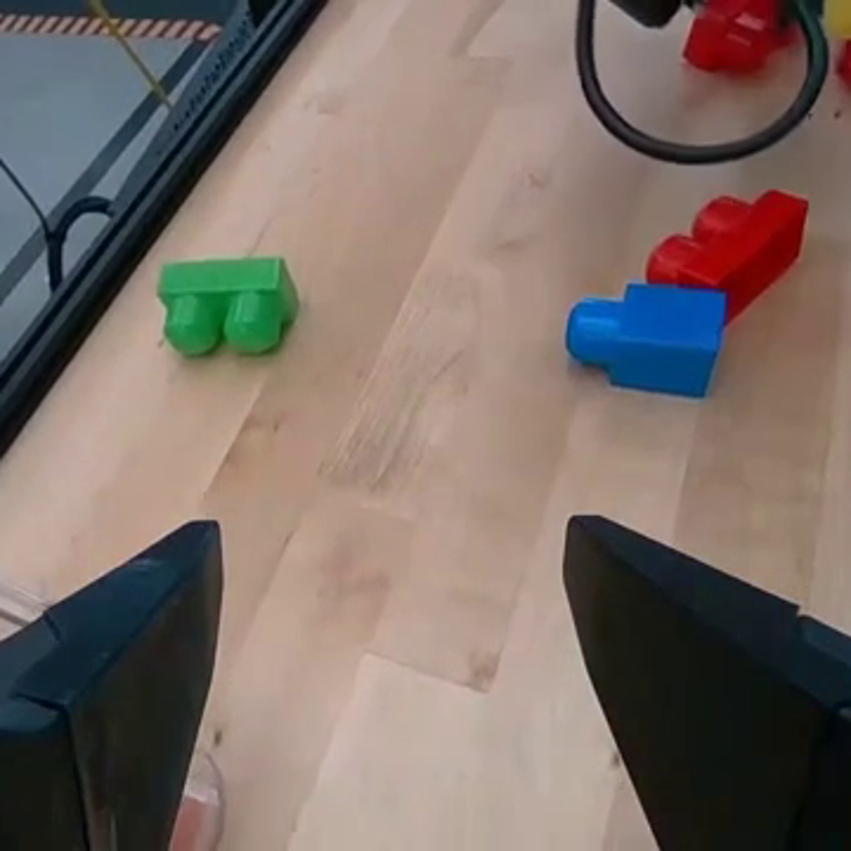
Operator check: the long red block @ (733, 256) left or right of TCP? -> right
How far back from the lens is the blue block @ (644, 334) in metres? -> 0.305
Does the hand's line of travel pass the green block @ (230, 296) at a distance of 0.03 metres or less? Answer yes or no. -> no
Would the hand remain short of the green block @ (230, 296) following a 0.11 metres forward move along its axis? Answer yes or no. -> yes
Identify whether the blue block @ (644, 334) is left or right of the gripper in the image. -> right
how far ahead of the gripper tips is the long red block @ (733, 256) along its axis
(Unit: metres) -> 0.227
